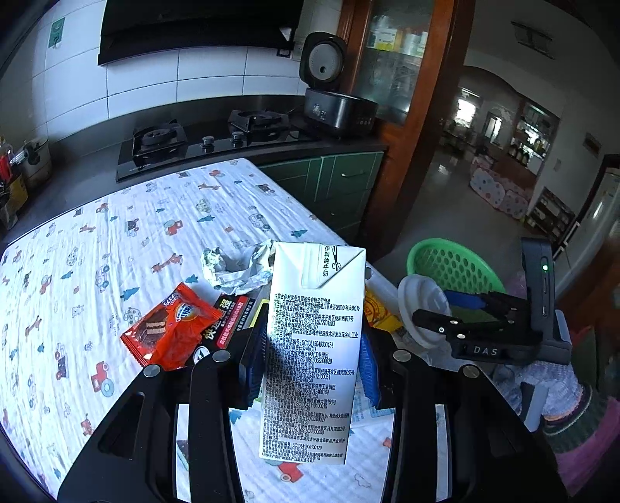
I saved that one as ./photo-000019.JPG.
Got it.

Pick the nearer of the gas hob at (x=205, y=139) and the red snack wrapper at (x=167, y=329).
the red snack wrapper

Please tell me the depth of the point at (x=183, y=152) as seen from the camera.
around 0.630 m

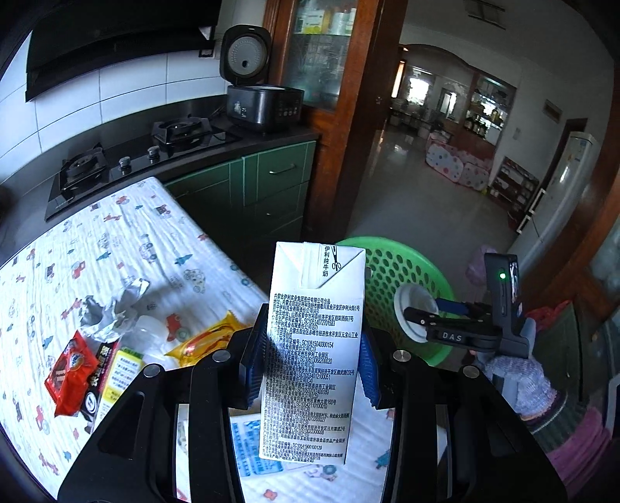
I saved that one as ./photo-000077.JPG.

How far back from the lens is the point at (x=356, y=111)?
around 0.882 m

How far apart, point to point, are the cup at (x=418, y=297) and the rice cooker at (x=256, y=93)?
around 0.862 m

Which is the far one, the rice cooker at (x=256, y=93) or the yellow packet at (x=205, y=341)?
the rice cooker

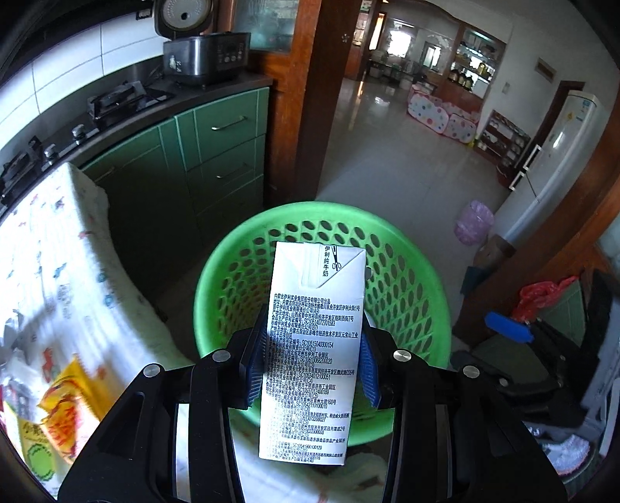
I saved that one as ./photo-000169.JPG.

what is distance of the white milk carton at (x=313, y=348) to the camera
around 0.093 m

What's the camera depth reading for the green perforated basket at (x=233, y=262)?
around 0.253 m

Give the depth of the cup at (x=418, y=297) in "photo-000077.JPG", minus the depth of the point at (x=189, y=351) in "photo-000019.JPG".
0.115 m

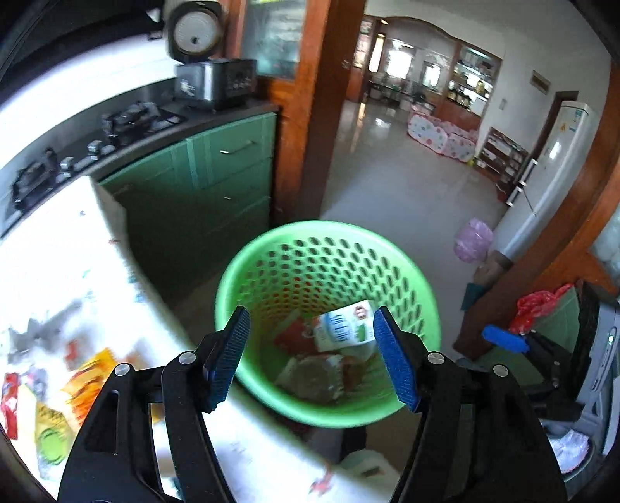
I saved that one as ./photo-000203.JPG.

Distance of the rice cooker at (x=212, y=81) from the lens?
around 0.597 m

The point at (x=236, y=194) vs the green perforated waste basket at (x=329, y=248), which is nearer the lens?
the green perforated waste basket at (x=329, y=248)

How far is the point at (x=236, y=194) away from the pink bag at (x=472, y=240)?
around 1.532 m

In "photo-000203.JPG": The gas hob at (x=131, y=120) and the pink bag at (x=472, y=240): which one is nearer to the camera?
the gas hob

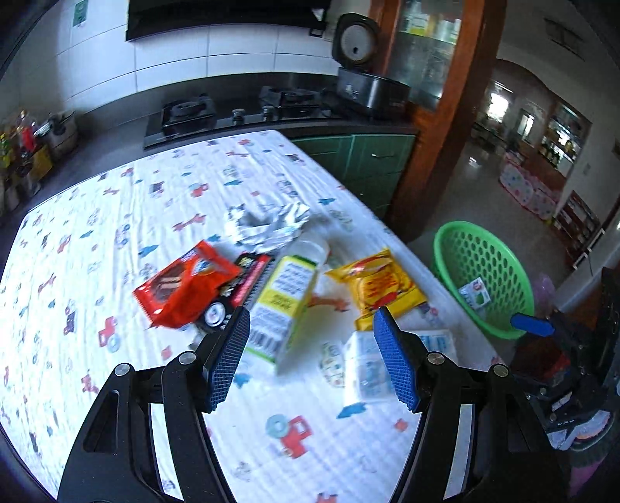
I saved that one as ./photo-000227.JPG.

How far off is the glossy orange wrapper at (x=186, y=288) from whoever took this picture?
around 0.203 m

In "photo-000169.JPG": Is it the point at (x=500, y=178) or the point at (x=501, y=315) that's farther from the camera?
the point at (x=500, y=178)

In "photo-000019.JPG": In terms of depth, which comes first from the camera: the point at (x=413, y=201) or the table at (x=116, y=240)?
the table at (x=116, y=240)

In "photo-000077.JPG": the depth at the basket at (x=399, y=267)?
around 0.479 m

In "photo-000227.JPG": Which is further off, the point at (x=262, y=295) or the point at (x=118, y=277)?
the point at (x=118, y=277)

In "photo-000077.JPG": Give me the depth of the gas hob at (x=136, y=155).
around 0.626 m

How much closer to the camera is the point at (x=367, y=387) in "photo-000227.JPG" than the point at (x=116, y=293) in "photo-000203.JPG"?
0.041 m

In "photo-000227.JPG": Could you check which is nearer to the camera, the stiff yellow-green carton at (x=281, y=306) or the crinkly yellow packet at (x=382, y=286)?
the stiff yellow-green carton

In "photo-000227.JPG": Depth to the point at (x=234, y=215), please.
around 0.246 m

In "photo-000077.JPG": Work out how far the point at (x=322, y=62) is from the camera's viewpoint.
around 0.868 m

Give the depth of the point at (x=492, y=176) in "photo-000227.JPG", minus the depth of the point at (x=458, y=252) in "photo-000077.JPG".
1.187 m

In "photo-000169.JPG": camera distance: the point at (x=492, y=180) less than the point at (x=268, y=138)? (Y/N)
N

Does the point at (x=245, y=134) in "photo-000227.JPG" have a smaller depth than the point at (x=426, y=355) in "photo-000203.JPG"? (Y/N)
N

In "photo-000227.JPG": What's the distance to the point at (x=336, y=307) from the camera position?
around 0.258 m

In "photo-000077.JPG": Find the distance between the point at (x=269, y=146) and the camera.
around 0.829 m

